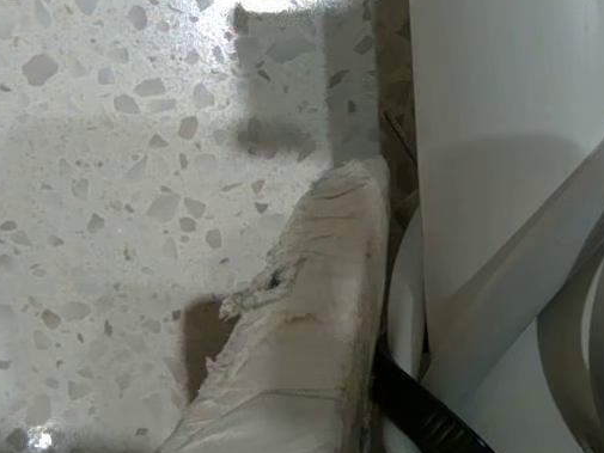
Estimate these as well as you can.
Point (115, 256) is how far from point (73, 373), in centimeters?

2.5 centimeters

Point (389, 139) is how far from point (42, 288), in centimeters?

7.0 centimeters

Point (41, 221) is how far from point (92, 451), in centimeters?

4.6 centimeters

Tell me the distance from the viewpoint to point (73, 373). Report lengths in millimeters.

158 millimeters

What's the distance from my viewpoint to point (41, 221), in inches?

6.0 inches

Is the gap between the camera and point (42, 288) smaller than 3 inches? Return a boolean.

false

